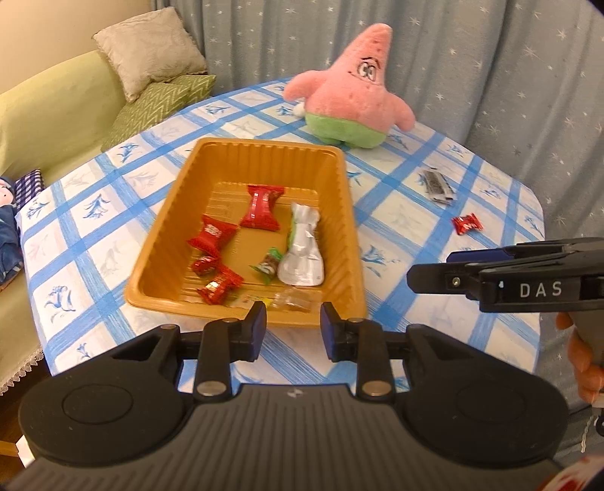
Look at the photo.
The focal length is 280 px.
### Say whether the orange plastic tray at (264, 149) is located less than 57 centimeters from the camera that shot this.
Yep.

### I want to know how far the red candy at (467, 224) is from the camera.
38.4 centimeters.

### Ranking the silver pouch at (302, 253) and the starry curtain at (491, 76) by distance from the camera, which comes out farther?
The starry curtain.

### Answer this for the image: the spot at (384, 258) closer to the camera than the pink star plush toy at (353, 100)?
Yep.

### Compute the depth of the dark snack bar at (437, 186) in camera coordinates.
42.7 centimeters.

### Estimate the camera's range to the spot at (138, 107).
89.4 centimeters.

